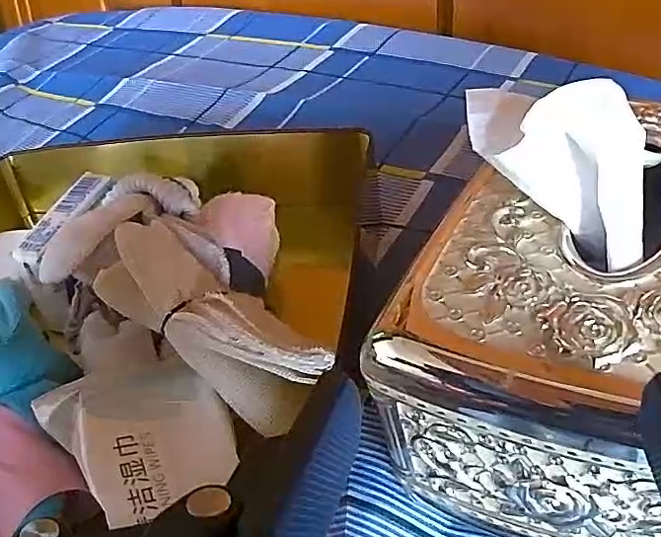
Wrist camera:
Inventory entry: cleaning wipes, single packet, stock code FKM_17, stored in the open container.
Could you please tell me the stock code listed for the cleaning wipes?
FKM_17
Which has more distance from the camera: the tray located at (178, 154) or the ornate tissue box located at (592, 312)?
tray
How far is the point at (631, 504) from where the picture was taken? Report lengths in inches. Roughly is fine. Digits only.
6
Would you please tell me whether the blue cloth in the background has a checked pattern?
Yes, it does.
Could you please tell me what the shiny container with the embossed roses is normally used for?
It is normally used for holding and dispensing tissues.
Estimate the real-world distance between the ornate tissue box located at (592, 312) and the point at (132, 191). Report lengths in inches. Roughly is fine. Digits only.
9
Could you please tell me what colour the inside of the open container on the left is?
Golden yellow
